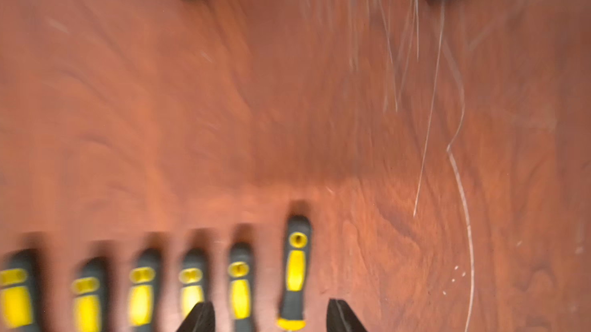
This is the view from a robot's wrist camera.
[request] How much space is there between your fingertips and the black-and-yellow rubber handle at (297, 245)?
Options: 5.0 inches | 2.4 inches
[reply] 2.4 inches
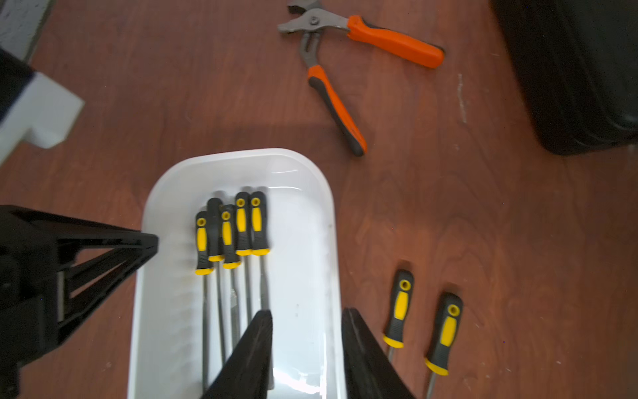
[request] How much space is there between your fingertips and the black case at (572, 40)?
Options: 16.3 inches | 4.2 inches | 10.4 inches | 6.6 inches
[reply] 10.4 inches
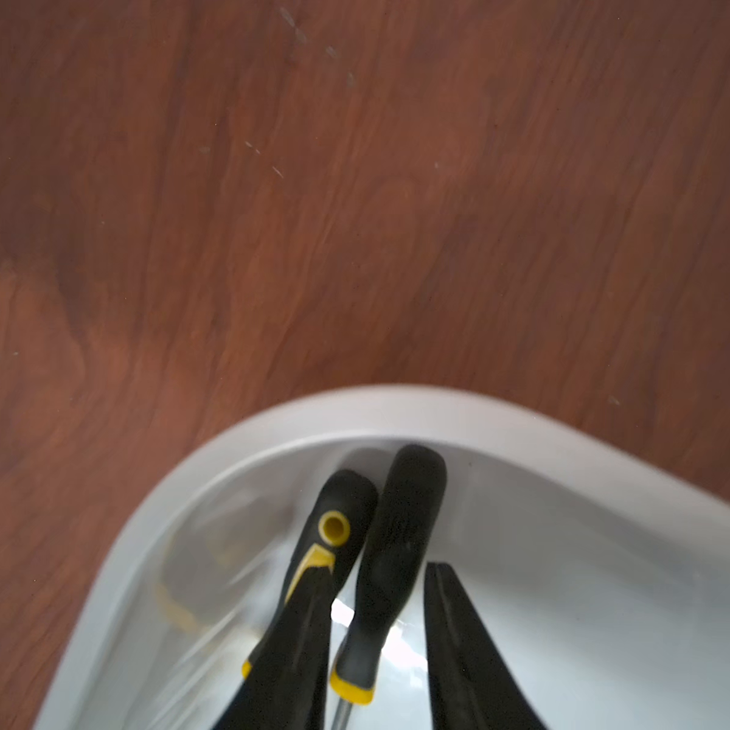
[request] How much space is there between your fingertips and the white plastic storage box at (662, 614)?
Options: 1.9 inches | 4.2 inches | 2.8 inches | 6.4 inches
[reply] 2.8 inches
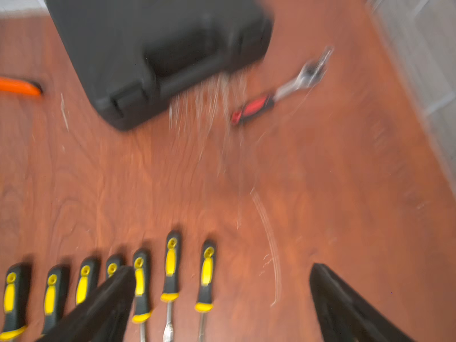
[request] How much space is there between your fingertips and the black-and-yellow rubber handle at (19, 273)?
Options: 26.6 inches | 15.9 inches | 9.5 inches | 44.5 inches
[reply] 9.5 inches
